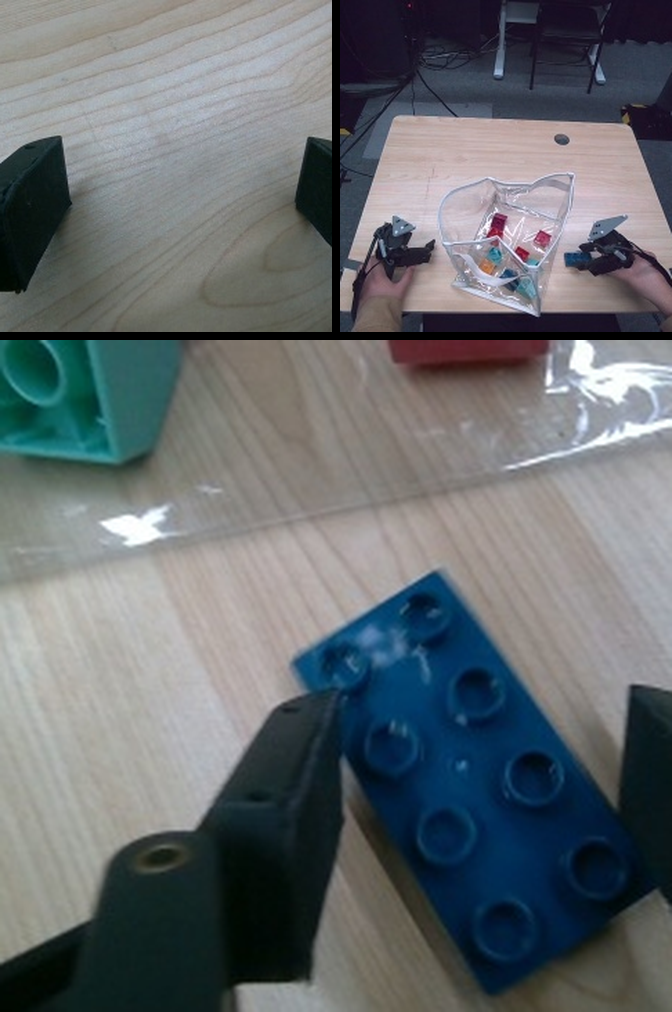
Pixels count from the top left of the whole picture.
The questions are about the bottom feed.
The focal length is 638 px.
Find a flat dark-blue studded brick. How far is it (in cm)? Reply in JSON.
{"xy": [469, 794], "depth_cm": 10.5}
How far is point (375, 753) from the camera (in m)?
0.104
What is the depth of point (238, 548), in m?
0.127
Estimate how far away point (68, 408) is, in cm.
12.5
